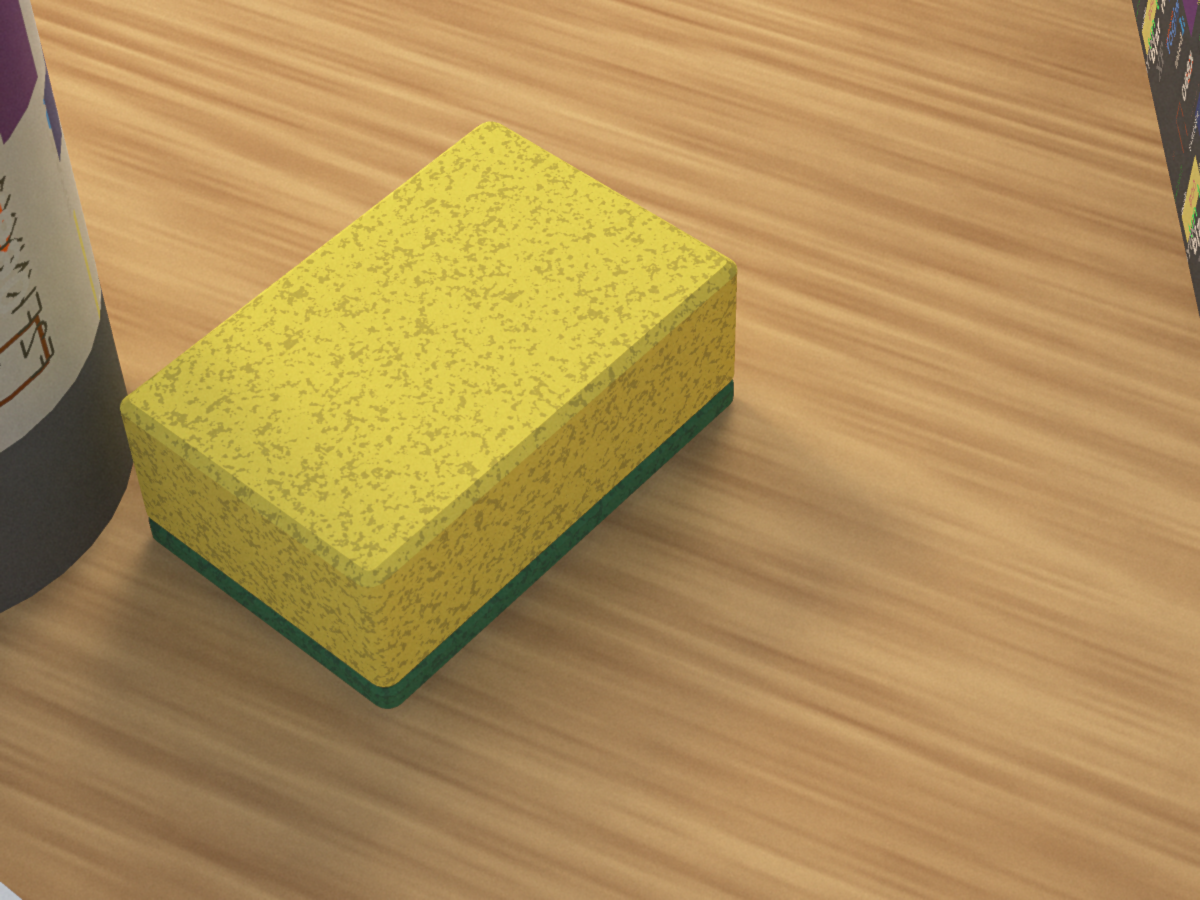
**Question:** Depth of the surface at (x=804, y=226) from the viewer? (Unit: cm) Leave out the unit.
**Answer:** 53.3

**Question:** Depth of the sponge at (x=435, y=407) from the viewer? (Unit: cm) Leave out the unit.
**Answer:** 45.0

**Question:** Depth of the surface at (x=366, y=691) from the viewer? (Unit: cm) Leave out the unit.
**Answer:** 45.4

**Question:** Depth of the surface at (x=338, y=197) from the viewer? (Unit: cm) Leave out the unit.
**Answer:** 54.2

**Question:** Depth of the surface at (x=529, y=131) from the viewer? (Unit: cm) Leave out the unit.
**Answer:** 55.5

